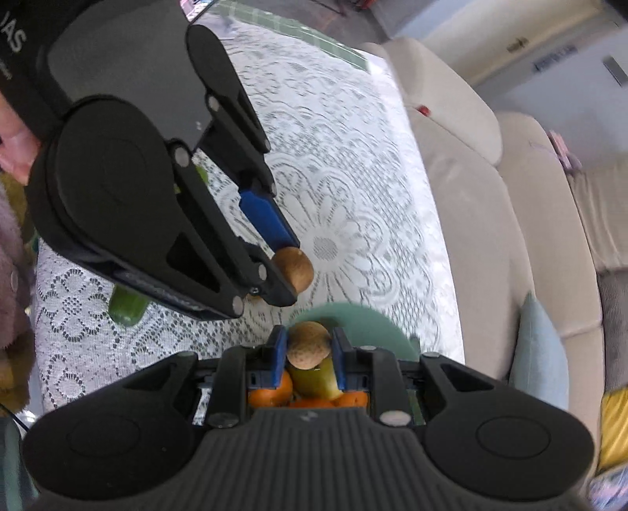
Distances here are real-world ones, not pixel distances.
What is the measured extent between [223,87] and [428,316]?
0.421m

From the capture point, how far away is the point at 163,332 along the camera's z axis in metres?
0.231

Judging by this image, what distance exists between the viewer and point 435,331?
1.423 feet

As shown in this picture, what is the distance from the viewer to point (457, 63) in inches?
79.43

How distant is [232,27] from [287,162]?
0.919 feet

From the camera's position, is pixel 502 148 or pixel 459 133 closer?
pixel 459 133

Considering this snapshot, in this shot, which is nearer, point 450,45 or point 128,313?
point 128,313

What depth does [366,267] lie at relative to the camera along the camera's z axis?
1.252 feet

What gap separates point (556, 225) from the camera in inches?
33.19

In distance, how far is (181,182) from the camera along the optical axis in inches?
3.46

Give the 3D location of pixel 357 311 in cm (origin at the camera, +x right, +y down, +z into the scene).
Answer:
(4.3, 4.2, 25.8)

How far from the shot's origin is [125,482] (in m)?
0.033

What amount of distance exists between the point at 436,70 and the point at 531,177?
604 millimetres

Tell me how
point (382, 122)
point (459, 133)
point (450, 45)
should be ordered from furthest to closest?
point (450, 45) → point (459, 133) → point (382, 122)

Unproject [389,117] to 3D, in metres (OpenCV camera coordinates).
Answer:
(0.170, -0.312, 0.553)

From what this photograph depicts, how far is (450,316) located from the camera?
0.466m

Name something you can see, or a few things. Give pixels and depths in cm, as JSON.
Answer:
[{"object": "green cucumber", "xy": [128, 312], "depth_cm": 19.2}, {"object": "bowl", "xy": [376, 326], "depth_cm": 27.3}]

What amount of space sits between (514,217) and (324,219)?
33.94 inches
